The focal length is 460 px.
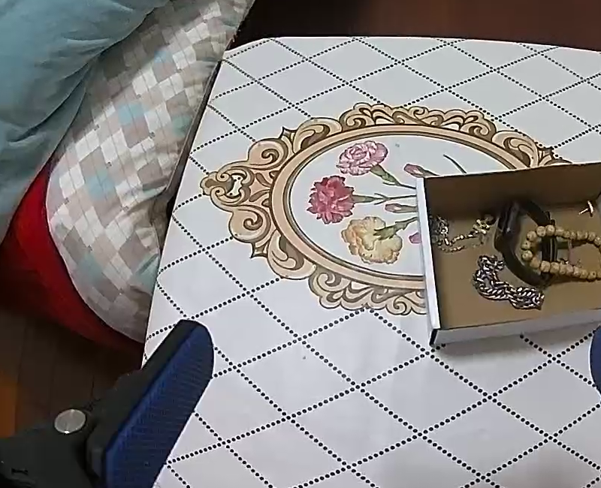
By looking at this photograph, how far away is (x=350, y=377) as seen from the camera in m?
0.364

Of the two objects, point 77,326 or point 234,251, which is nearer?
point 234,251

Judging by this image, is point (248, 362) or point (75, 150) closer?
point (248, 362)

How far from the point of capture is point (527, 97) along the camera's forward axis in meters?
0.419

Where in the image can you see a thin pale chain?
(455, 236)

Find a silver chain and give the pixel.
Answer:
[508,289]

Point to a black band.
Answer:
(513, 231)

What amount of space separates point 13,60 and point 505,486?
1.932 feet

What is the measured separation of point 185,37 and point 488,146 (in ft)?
1.283

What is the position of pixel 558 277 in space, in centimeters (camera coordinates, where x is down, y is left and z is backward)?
(3.4, -21.7, -34.9)

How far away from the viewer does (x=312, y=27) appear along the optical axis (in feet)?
3.616

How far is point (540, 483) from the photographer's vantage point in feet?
0.970

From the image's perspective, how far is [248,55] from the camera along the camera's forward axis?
0.517 m

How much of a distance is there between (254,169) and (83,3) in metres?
0.267

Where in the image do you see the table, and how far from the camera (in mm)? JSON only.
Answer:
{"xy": [395, 468], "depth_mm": 330}

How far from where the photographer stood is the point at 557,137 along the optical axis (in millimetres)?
396

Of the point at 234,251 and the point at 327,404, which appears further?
the point at 234,251

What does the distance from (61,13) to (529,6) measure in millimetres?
1126

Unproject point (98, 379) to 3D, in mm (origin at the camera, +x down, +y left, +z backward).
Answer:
(290, 435, -882)

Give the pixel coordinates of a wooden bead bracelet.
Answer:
(569, 254)

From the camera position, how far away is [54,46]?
397mm

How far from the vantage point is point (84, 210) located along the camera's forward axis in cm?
44.4
